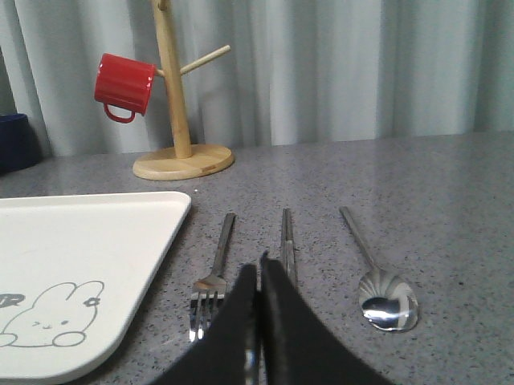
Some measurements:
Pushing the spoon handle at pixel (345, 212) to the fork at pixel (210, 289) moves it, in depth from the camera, closer
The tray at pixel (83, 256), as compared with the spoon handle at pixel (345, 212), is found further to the left in the image.
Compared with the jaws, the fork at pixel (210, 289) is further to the left in the image.
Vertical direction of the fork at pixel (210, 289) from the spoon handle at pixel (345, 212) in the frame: down
